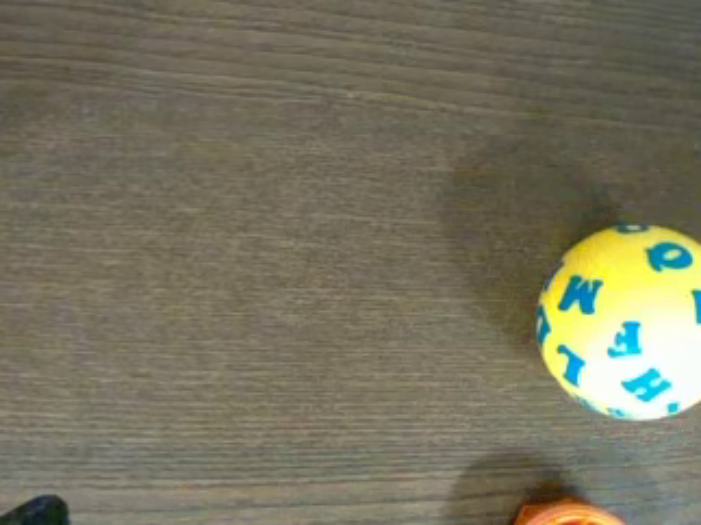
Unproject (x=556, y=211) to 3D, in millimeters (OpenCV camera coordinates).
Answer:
(82, -20, 273)

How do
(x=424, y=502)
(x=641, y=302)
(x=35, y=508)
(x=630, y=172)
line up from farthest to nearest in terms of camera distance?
(x=630, y=172)
(x=424, y=502)
(x=641, y=302)
(x=35, y=508)

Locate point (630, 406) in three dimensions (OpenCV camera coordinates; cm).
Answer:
(8.8, 4.5, 21.2)

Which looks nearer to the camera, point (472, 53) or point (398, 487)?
point (398, 487)

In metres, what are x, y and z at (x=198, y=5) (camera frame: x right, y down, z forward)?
(-0.058, -0.099, 0.281)

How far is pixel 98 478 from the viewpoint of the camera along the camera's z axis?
0.252m

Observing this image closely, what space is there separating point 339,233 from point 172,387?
0.082m

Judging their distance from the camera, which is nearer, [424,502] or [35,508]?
[35,508]

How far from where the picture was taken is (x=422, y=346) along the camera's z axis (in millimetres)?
263

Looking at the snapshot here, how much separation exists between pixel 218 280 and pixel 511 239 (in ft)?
0.367

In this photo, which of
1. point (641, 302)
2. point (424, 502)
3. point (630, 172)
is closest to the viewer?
point (641, 302)

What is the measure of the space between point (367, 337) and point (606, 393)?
0.089m

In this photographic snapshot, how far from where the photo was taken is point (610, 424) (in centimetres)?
26.0

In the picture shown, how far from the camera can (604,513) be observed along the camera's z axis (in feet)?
0.762

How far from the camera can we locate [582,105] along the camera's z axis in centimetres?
28.1

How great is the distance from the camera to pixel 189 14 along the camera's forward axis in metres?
0.280

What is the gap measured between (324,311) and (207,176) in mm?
67

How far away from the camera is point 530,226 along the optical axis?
27.2cm

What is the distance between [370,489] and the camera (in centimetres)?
25.4

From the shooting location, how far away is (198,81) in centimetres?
27.6

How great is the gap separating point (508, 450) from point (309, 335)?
8.6 centimetres

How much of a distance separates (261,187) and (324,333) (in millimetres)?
60

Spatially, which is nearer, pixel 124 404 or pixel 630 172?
pixel 124 404
